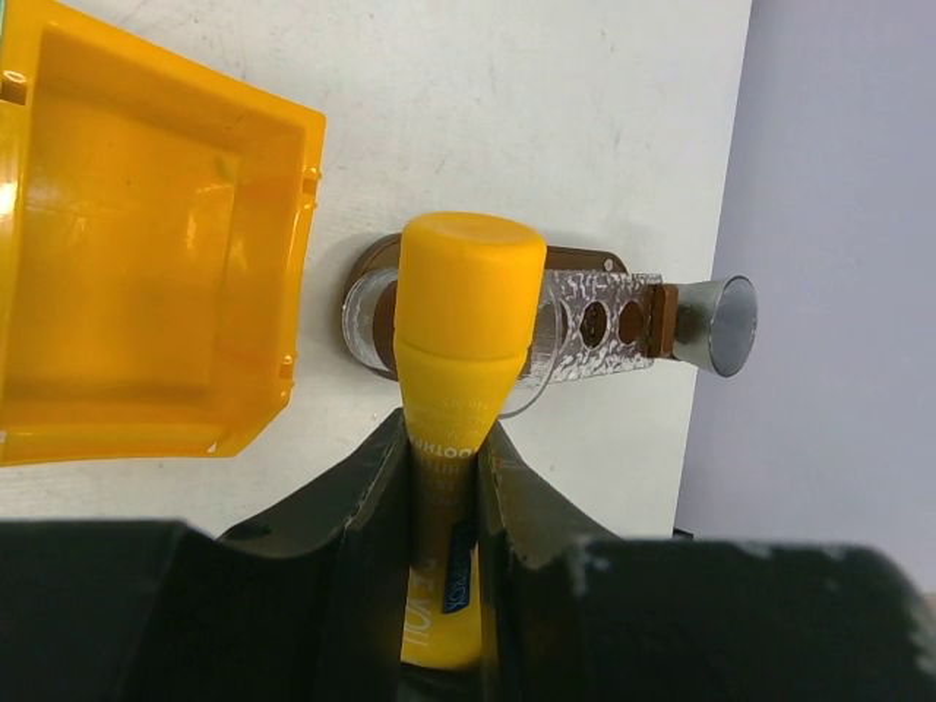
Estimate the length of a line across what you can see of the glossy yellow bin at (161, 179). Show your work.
True span ~ 17.7 cm
Edge pixels: (162, 50), (162, 455)
Span in the image = 455 - 50 = 405 px
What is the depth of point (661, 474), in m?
0.704
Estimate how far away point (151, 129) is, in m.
0.282
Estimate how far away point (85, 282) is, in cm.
27.7
